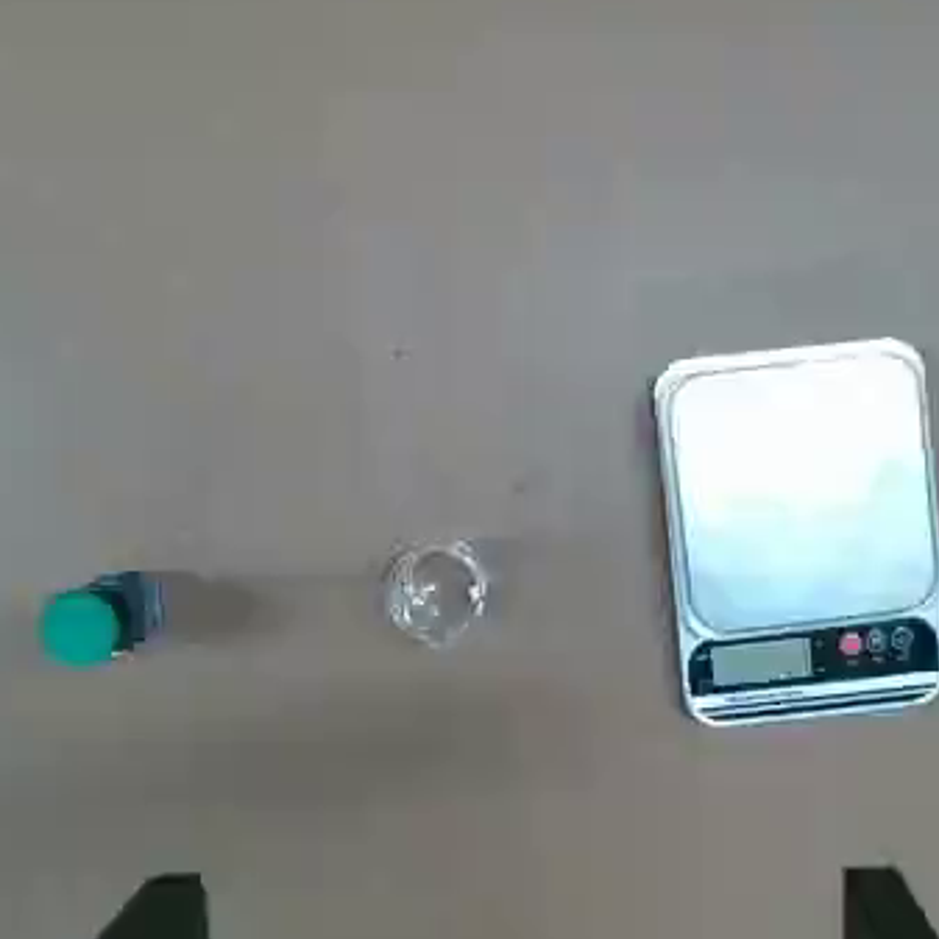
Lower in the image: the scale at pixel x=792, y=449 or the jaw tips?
the jaw tips
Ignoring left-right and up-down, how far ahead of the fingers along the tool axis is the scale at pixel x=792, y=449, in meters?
approx. 0.424 m
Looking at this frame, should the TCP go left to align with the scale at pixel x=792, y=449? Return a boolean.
false
